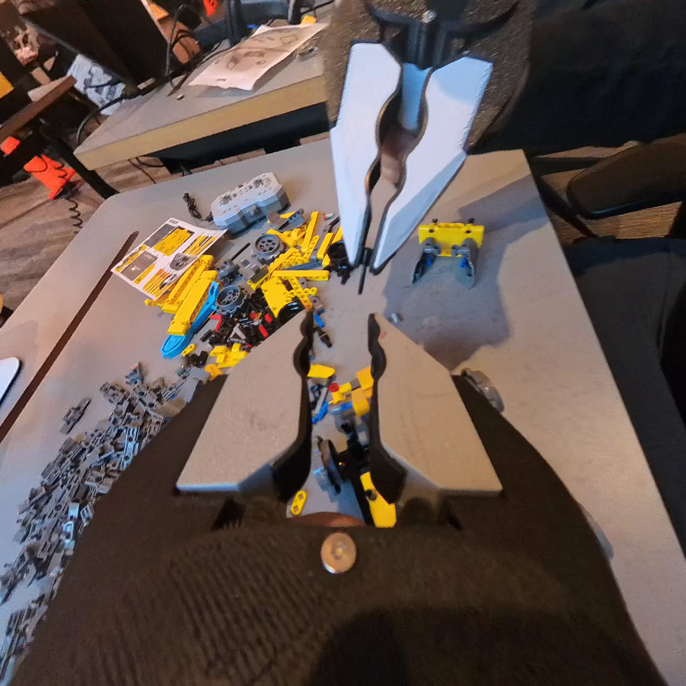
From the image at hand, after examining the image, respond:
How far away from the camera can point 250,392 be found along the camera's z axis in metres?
0.087

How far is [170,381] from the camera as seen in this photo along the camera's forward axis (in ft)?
1.023

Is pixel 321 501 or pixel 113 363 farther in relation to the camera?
pixel 113 363

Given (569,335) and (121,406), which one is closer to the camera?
(569,335)

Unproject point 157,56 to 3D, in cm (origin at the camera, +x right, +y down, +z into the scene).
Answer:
(-41.9, -64.8, 67.7)

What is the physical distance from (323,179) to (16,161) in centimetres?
183.5

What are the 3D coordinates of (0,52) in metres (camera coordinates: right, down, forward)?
(-3.096, -2.626, 2.700)

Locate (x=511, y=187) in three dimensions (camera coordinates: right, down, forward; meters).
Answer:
(0.182, -0.168, 0.325)

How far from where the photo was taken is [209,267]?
0.379 metres

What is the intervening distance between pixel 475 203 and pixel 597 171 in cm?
16.2

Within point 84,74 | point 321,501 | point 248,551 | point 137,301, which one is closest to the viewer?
point 248,551

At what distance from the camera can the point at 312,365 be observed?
264mm

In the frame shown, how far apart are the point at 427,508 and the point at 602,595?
29 mm

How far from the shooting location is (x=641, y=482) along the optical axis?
0.172 m

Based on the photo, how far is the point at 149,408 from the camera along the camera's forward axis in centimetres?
28.7

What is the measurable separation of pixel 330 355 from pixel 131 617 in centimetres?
23.5

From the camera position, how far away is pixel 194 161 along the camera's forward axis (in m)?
0.708

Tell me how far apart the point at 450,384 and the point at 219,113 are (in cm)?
59.6

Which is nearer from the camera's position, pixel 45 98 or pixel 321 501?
pixel 321 501

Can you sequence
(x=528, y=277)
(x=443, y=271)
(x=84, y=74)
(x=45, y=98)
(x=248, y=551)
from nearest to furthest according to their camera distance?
1. (x=248, y=551)
2. (x=528, y=277)
3. (x=443, y=271)
4. (x=45, y=98)
5. (x=84, y=74)

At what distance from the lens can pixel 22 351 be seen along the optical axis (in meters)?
0.415

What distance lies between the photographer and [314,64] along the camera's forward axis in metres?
0.464

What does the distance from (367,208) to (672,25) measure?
0.265 metres
